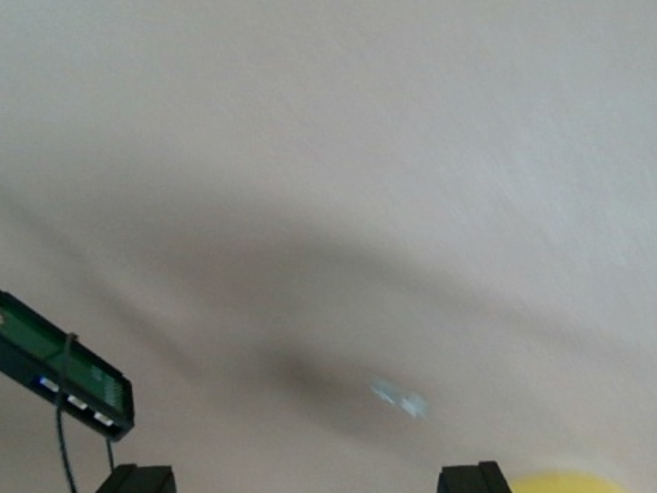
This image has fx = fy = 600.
What's the range from the camera to the spot at column 547, row 286?
a. 57 centimetres b. 27 centimetres
b.

how far away is the spot at column 530, row 470 from the camera in this shot
a. 57 centimetres b. 118 centimetres c. 28 centimetres d. 13 centimetres
c.

depth from camera for the spot at column 356, row 369
a. 28 centimetres b. 17 centimetres c. 11 centimetres
a.

